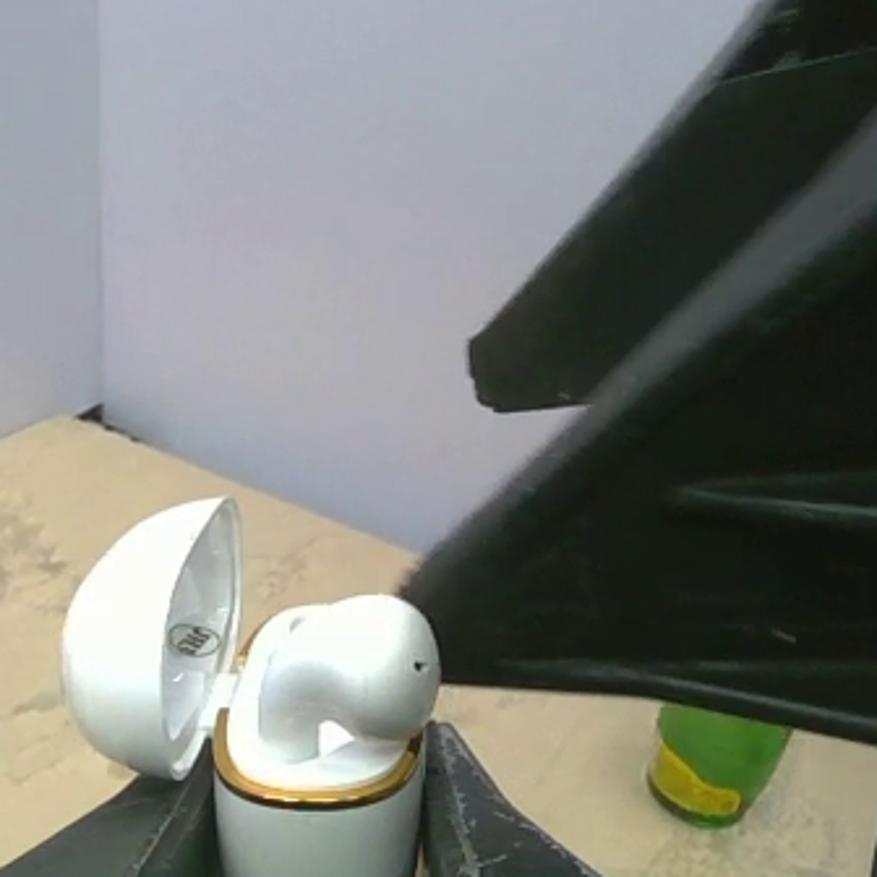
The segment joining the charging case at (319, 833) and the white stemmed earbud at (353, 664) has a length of 18 millimetres.
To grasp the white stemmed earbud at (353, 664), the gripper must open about 18 millimetres.
